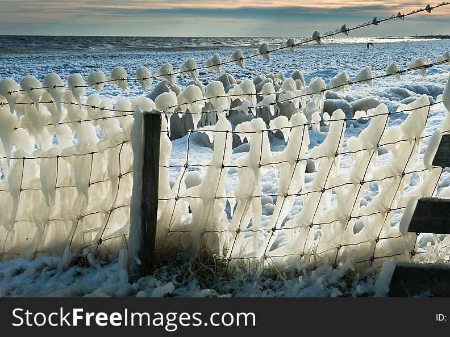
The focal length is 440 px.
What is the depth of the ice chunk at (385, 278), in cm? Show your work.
Edges: (389, 260), (379, 297)
Physical size ≈ 23.0 cm
Apparent size = √((389 - 379)² + (297 - 260)²) = 38 px
Distance = focal length × physical size / apparent size = 440 × 23.0 / 38 = 266.3 cm
